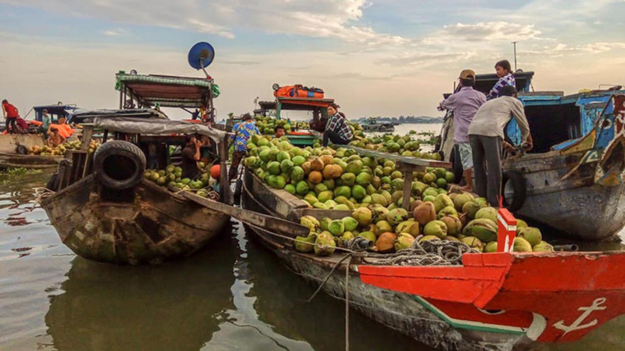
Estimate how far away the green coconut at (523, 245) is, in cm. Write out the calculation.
Opposite edges: (513, 247), (531, 247)
Physical size ≈ 15.1 cm
Size in pixels = 531 − 513 = 18 px
Focal length ≈ 420 px
Distance from the camera = focal length × physical size / size in pixels = 420 × 15.1 / 18 = 352.3 cm
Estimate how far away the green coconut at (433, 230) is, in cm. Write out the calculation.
Opposite edges: (423, 229), (447, 229)
Physical size ≈ 22.1 cm
Size in pixels = 447 − 423 = 24 px
Distance from the camera = focal length × physical size / size in pixels = 420 × 22.1 / 24 = 386.8 cm
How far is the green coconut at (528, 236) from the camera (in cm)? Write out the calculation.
Opposite edges: (517, 236), (542, 236)
Physical size ≈ 21.4 cm
Size in pixels = 542 − 517 = 25 px
Distance from the camera = focal length × physical size / size in pixels = 420 × 21.4 / 25 = 359.5 cm
